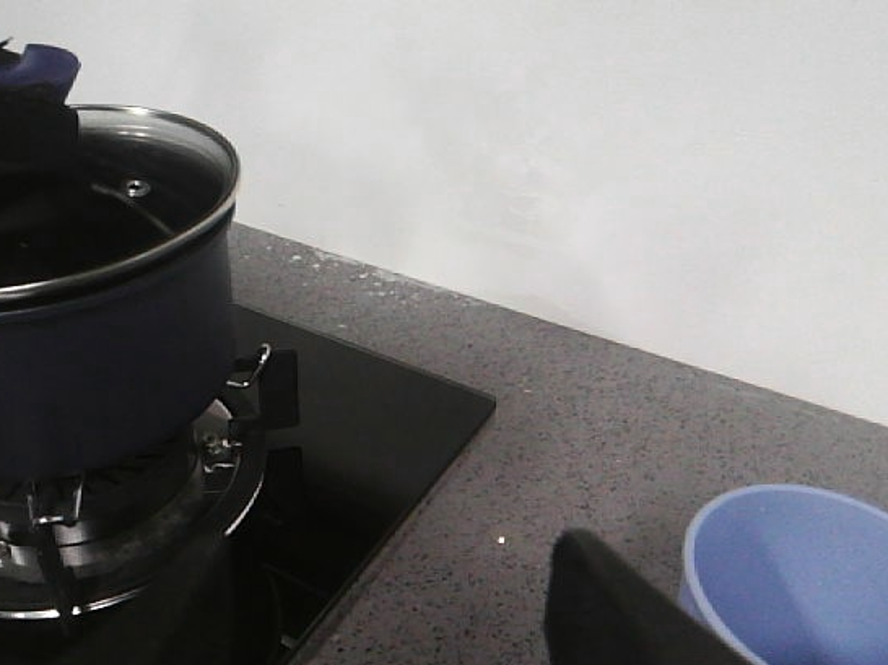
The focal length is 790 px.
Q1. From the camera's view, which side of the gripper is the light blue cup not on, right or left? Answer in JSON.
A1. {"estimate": "left"}

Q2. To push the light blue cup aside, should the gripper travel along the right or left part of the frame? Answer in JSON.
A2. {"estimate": "right"}

